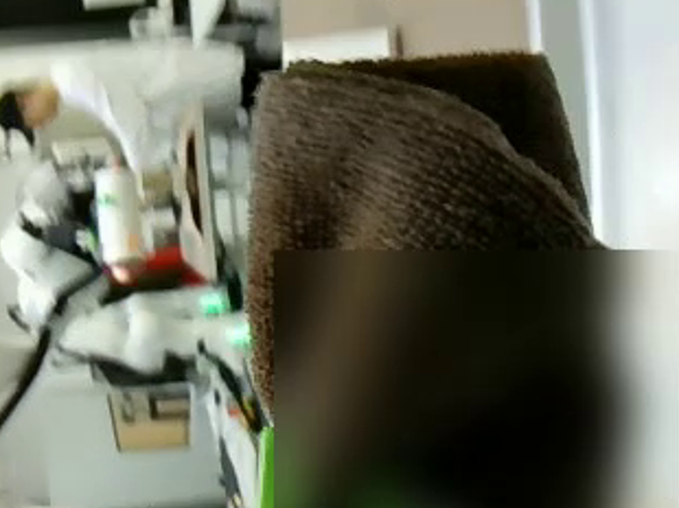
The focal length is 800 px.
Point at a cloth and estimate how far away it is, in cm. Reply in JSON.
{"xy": [406, 160], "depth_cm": 13.5}
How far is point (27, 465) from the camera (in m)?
5.633
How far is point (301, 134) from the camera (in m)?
0.149
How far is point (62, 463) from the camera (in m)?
5.704
